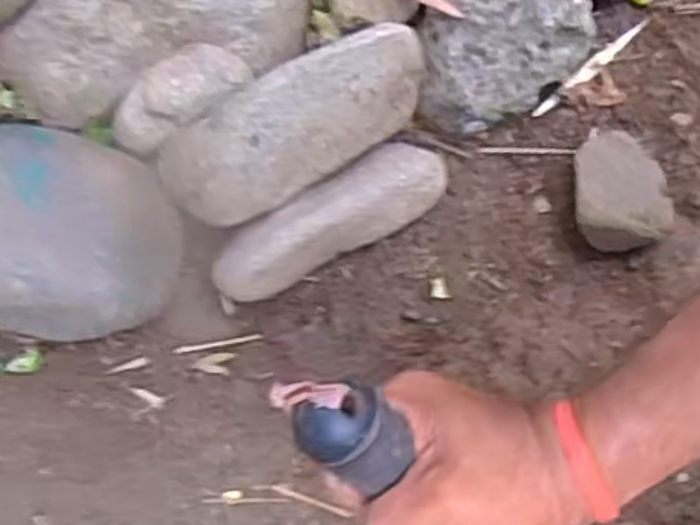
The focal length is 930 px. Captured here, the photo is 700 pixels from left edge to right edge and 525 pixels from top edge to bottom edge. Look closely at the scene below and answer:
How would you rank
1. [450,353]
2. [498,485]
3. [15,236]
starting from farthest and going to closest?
1. [450,353]
2. [15,236]
3. [498,485]

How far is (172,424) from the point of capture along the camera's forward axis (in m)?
0.53

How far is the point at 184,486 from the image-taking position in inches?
20.37

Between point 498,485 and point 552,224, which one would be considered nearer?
point 498,485

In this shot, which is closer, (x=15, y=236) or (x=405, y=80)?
(x=15, y=236)

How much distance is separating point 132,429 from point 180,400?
3.0cm

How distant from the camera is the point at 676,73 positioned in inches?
23.28

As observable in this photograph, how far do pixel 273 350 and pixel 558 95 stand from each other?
243mm

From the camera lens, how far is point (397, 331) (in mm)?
552

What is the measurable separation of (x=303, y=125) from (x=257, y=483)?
7.96 inches

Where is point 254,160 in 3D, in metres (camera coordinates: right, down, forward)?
(-0.053, -0.057, 0.525)

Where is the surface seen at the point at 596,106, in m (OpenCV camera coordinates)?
(0.159, -0.101, 0.589)

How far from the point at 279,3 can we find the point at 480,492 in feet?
1.12

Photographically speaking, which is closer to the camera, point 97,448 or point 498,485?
point 498,485

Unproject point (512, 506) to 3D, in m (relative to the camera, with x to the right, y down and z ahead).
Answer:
(0.061, 0.091, 0.339)

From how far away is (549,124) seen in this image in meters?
0.59

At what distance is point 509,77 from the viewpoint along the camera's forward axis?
561 mm

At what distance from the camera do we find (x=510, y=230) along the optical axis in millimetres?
571

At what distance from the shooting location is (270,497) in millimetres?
514

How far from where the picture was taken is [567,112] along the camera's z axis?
590 millimetres

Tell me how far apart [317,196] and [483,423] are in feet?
0.73

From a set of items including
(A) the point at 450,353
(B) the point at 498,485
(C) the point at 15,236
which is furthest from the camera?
(A) the point at 450,353

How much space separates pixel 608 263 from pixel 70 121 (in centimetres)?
33.1
